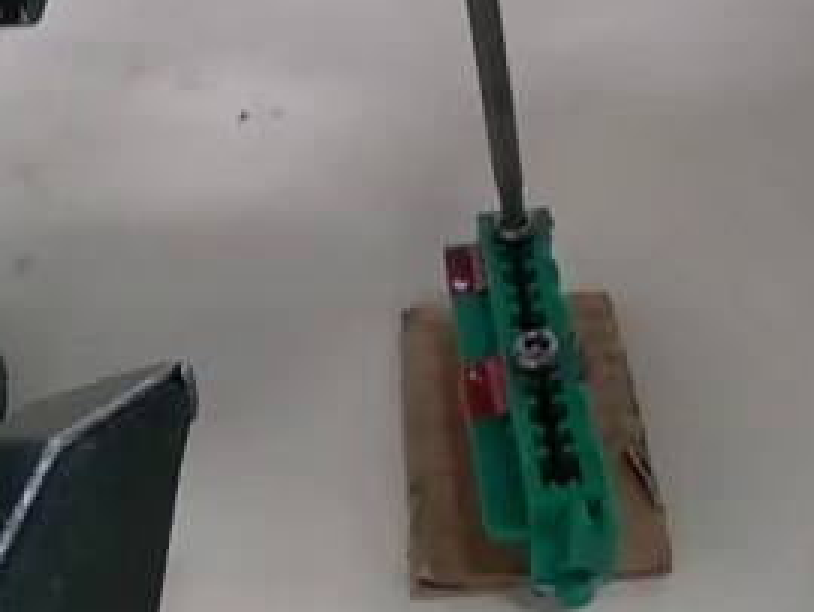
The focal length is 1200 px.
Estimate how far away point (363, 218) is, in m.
0.17
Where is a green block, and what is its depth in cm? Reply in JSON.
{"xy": [529, 414], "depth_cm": 12.8}
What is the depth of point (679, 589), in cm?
12.9
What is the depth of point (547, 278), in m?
0.14
